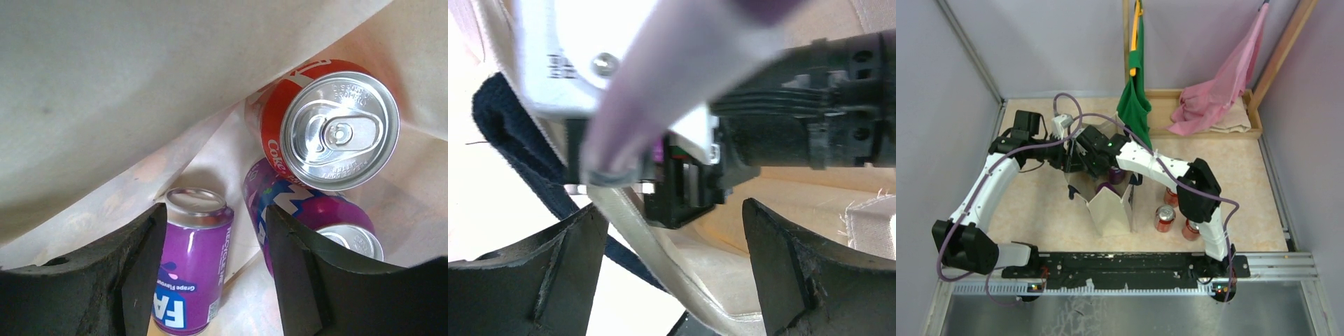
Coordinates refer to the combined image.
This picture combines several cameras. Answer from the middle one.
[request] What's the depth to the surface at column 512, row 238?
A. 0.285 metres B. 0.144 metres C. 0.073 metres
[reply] A
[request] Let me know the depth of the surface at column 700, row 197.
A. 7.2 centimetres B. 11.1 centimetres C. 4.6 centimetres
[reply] B
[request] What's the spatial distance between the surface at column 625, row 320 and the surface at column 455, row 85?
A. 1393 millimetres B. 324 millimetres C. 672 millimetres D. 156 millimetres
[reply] B
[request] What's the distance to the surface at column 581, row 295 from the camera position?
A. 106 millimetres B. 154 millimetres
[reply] A
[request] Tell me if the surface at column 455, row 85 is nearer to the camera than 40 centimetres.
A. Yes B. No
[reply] A
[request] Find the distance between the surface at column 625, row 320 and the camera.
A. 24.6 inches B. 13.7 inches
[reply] B
